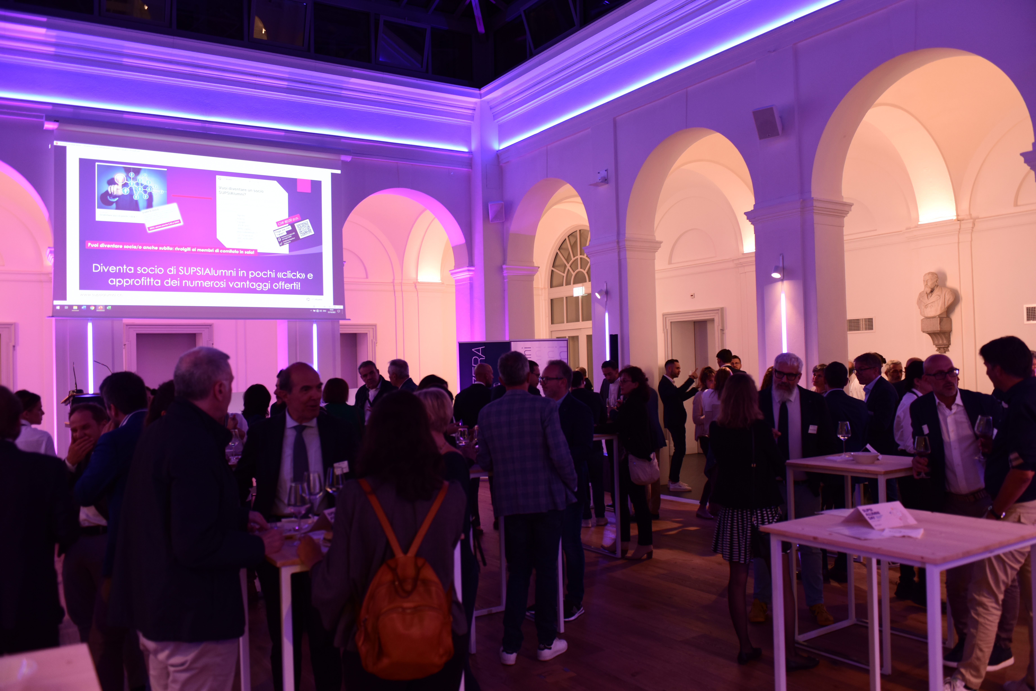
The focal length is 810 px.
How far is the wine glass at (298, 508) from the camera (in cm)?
298.4
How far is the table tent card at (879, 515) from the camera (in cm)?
306.0
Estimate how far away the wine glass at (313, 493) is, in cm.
330.9
